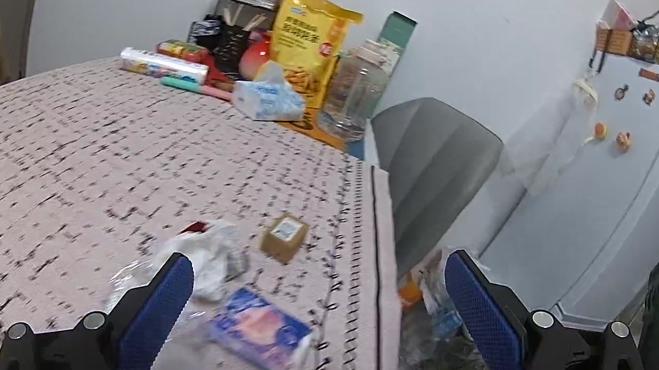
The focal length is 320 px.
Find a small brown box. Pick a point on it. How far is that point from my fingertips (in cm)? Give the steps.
Where the fingertips would meet: at (316, 249), depth ≈ 13.1 cm
Small brown box: at (284, 237), depth ≈ 29.9 cm
Forward = object depth - fingertip depth = 29.9 - 13.1 = 16.8 cm
Right of the fingertips ≈ -3.1 cm
Down from the fingertips ≈ 3.3 cm
Total distance = sqrt(forward^2 + right^2 + down^2) = sqrt(16.8^2 + (-3.1)^2 + 3.3^2) = 17.4 cm
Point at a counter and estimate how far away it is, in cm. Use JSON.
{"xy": [61, 156], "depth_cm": 28.1}
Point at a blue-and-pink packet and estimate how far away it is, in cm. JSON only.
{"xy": [261, 331], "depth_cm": 20.4}
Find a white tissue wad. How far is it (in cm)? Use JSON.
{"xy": [210, 259], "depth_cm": 21.1}
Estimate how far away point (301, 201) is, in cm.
42.3
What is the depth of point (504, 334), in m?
0.064
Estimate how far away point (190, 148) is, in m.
0.422
